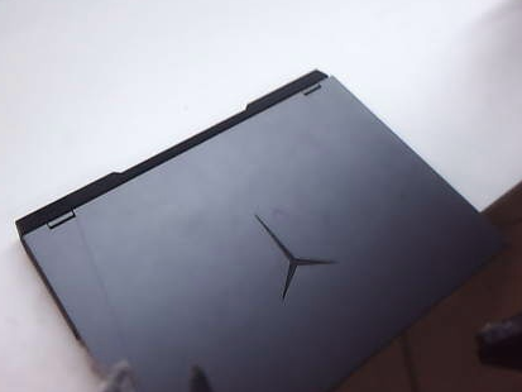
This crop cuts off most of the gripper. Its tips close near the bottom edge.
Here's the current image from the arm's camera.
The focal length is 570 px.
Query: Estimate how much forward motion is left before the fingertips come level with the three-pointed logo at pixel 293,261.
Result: around 32.9 cm
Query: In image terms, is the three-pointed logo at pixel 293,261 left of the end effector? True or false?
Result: false
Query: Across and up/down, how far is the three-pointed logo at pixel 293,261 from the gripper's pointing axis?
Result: right by 7.1 cm; down by 24.3 cm
